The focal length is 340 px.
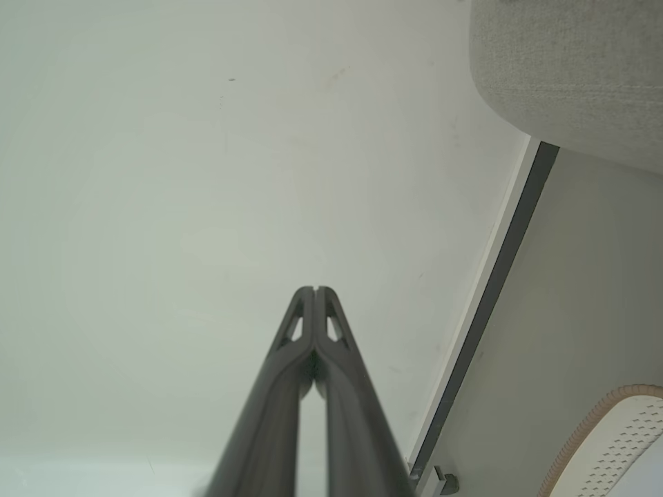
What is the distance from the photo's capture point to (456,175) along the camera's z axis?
0.649 meters

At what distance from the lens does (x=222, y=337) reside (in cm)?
75.8

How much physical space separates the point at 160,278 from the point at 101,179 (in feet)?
0.694

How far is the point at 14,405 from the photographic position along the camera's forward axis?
775 millimetres

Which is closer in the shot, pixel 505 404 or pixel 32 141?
pixel 32 141

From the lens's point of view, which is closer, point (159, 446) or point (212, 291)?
point (212, 291)

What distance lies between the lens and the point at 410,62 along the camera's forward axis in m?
0.561

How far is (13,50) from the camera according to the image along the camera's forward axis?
0.489 m

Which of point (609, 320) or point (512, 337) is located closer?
point (609, 320)

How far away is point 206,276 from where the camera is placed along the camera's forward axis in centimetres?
68.7

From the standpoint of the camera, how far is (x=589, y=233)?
0.571 metres

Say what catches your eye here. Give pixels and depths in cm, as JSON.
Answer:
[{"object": "basket", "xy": [631, 427], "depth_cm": 37.0}, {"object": "seat", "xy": [624, 76], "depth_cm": 18.7}]

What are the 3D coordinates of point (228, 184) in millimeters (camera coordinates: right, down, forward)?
(-186, -115, 614)

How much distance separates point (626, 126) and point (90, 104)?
66.8 centimetres

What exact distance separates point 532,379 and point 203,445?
869 mm

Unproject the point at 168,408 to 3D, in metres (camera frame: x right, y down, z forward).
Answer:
(-0.428, 0.419, 0.837)

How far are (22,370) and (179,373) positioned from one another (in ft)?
1.197

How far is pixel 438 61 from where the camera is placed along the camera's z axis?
22.24 inches
